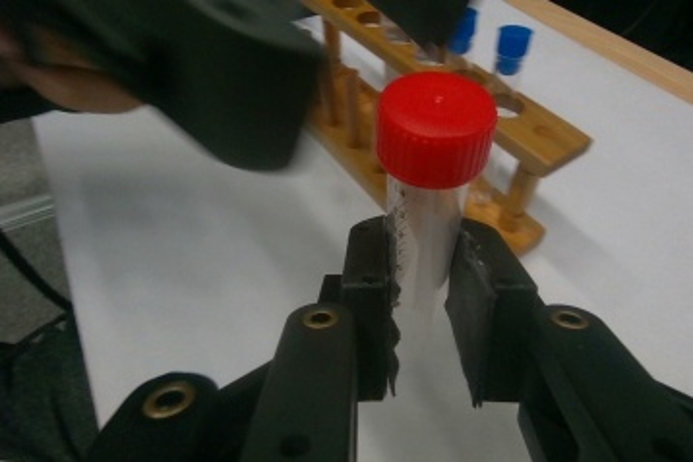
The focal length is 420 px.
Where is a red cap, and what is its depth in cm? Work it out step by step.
Location: (438, 107)
Edge pixels: (378, 126), (492, 134)
Size in the image = √((492 − 378)² + (134 − 126)²) = 114 px
Real size ≈ 1.6 cm
Distance from the camera = focal length × real size / size in the image = 420 × 1.6 / 114 = 5.9 cm
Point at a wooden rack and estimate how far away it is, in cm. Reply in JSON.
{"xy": [537, 136], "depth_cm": 20.6}
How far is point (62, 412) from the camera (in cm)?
25.8
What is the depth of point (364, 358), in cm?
7.7
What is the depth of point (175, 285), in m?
0.247
